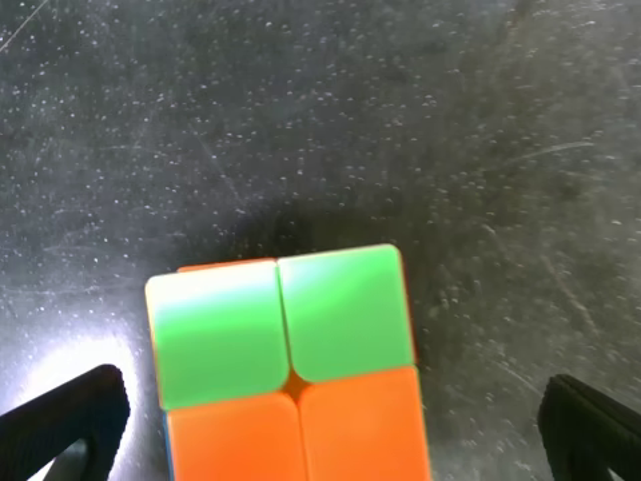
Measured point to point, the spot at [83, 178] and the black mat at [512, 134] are 141 millimetres apart.
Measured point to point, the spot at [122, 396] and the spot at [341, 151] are 93 millimetres apart.
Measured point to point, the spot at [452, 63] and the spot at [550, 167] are 51 millimetres apart.
